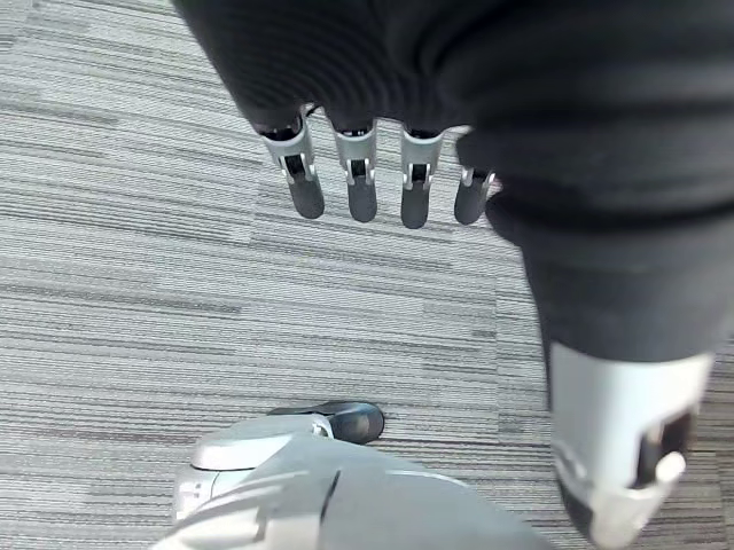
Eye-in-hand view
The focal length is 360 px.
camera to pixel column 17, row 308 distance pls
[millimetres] The depth is 516 mm.
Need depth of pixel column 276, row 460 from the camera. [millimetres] Its depth is about 196 mm.
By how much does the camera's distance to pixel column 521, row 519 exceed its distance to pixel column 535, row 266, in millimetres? by 486 mm
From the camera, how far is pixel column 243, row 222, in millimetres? 590 mm.
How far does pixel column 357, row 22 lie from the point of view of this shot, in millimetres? Looks like 63 mm.
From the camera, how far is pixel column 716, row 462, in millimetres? Estimated at 639 mm.
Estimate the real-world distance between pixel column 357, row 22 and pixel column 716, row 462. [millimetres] roughly 912 mm
